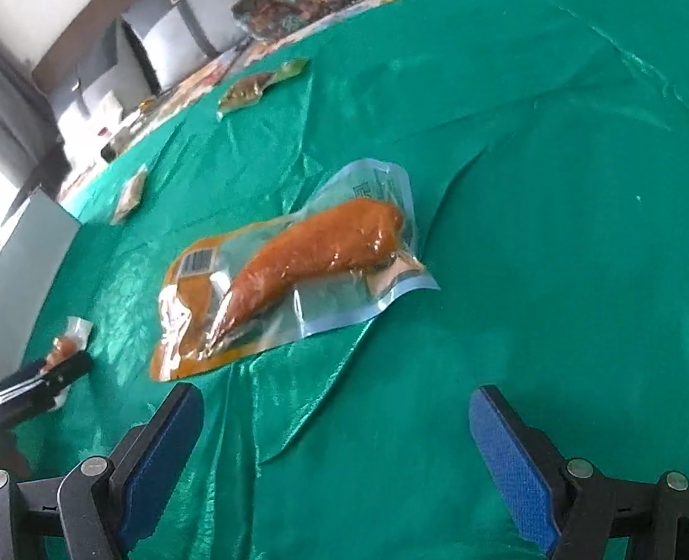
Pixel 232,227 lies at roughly 23.5cm from the camera.
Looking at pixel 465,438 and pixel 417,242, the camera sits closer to pixel 465,438.
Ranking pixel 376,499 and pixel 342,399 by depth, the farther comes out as pixel 342,399.
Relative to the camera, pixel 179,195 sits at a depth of 31.4cm.
